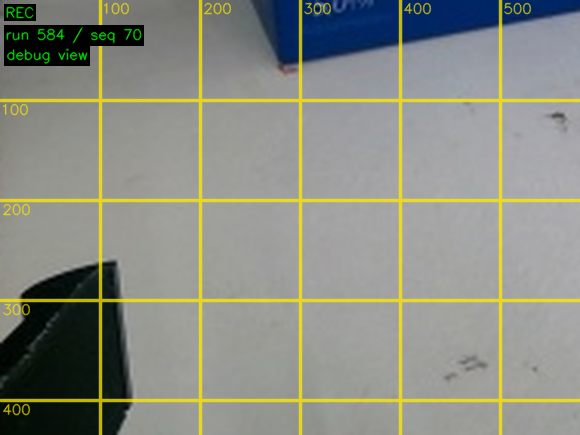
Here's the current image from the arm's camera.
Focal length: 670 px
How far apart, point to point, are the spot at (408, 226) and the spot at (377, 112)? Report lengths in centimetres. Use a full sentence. The vector from the spot at (408, 226) to the spot at (377, 112) has a length of 7.4 centimeters.
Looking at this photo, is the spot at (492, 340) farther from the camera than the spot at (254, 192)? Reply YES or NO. NO.
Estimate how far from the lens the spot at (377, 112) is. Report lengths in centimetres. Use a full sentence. The camera sees the spot at (377, 112) at a depth of 32.2 centimeters.
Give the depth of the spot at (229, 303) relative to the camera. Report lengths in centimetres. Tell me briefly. The spot at (229, 303) sits 25.1 centimeters from the camera.
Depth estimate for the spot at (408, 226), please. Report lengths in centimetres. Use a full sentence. From where the picture was taken, the spot at (408, 226) is about 27.1 centimeters away.
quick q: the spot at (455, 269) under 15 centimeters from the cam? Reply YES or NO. NO.
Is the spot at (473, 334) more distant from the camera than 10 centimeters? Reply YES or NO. YES.
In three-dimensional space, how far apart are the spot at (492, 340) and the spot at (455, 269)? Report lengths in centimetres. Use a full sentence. The spot at (455, 269) lies at a distance from the spot at (492, 340) of about 3.3 centimeters.
